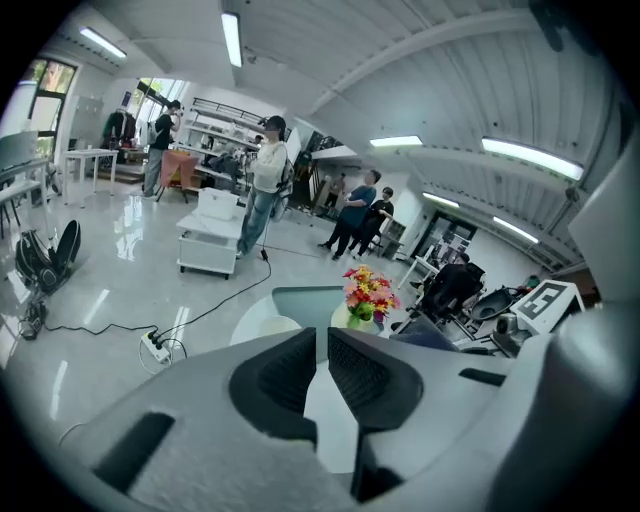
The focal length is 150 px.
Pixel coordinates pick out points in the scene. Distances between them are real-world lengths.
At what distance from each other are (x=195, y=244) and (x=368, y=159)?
16.325ft

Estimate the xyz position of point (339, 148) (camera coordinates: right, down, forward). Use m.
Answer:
(0.608, -3.431, 4.263)

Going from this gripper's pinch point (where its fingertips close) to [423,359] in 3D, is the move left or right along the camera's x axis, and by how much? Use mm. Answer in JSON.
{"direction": "right", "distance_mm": 40}

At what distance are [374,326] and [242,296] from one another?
3.567 ft

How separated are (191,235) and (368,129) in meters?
3.74

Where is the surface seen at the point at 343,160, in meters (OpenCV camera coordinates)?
(0.804, -3.320, 4.775)

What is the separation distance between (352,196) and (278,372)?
8.506 feet

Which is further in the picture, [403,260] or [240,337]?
[403,260]

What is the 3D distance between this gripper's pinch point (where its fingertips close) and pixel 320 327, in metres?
0.31

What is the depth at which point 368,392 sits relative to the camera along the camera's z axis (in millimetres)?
64

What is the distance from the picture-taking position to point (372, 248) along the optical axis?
4454 millimetres

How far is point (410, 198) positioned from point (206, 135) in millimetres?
5605

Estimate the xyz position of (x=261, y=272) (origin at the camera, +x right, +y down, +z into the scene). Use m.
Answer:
(-0.627, 0.186, 1.543)

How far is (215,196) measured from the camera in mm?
1095

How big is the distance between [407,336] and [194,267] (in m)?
1.46

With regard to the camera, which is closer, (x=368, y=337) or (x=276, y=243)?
(x=368, y=337)

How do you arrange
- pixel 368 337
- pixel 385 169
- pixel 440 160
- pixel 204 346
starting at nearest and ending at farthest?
1. pixel 368 337
2. pixel 204 346
3. pixel 440 160
4. pixel 385 169

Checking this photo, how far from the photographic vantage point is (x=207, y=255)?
1057 mm

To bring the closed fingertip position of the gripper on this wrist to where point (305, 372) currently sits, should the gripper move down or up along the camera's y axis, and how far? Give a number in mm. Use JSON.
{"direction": "down", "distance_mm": 31}

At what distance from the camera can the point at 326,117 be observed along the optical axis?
283.4cm

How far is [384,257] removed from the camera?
15.052ft

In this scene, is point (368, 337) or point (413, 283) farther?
point (413, 283)

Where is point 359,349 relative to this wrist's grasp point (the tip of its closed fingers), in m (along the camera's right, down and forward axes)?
(0.014, 0.000, -0.034)

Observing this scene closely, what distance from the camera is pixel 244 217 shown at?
1528mm

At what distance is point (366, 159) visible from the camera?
4.13 m

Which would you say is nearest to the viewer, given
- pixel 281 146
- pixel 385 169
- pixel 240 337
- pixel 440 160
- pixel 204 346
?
pixel 240 337

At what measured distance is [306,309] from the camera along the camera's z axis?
1.396 ft
